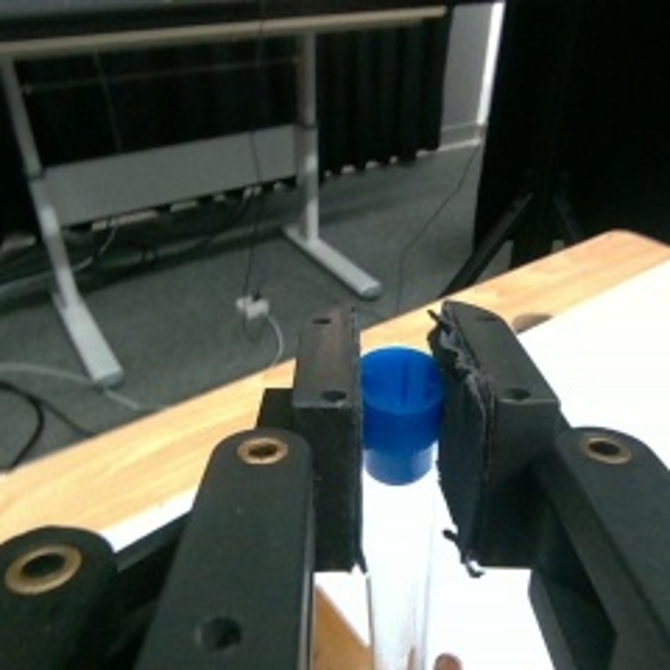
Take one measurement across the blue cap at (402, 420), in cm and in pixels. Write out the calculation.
Actual span ≈ 2.1 cm
Endpoints: (402, 347), (402, 481)
Span in pixels = 481 - 347 = 134 px
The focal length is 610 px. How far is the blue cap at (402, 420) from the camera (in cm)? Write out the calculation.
Depth = focal length × actual span / span in pixels = 610 × 2.1 / 134 = 9.6 cm
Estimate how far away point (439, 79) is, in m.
2.506
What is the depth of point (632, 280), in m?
0.566
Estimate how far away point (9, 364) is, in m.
1.476
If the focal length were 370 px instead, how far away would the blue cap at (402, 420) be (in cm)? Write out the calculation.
Depth = focal length × actual span / span in pixels = 370 × 2.1 / 134 = 5.8 cm
